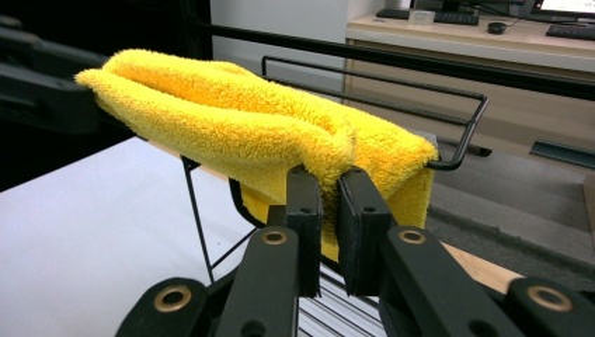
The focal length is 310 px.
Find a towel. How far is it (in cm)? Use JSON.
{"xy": [232, 120], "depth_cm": 11.3}
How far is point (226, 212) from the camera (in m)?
0.491
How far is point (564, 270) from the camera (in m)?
1.150
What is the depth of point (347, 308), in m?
0.356
